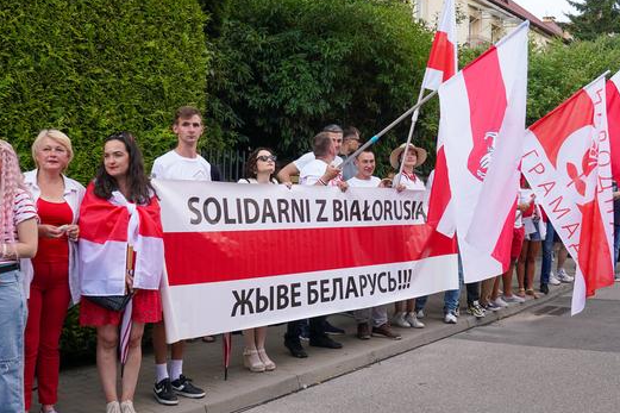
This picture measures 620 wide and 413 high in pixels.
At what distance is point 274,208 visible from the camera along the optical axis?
22.7 ft

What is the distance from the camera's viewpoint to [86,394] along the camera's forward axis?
599cm

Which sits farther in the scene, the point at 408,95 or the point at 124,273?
the point at 408,95

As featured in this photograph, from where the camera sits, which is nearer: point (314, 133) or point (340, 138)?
point (340, 138)

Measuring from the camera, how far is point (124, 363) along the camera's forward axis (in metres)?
5.25

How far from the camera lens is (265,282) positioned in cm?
678

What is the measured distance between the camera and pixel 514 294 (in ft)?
38.9

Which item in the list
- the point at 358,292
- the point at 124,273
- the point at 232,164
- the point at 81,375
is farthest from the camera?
the point at 232,164

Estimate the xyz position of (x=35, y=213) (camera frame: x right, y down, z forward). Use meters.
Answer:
(-1.62, 0.04, 4.60)

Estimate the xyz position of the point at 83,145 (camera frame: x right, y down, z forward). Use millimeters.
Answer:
(-1954, -524, 6734)

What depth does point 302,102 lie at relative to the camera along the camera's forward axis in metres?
12.1

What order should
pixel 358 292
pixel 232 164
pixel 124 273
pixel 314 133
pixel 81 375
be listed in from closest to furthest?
pixel 124 273 → pixel 81 375 → pixel 358 292 → pixel 232 164 → pixel 314 133

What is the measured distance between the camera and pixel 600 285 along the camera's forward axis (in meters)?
8.08

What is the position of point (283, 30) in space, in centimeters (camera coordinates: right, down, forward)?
(-44, -293, 1298)

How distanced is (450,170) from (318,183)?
1288 millimetres

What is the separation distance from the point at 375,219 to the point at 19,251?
4.31 m

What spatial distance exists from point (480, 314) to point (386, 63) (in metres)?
4.87

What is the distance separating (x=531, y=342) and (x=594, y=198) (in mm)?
1749

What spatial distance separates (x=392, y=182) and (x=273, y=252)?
2342 millimetres

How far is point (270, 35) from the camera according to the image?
12996 mm

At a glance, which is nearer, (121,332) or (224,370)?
(121,332)

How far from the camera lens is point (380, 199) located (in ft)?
26.9

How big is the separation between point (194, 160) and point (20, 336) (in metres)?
2.38
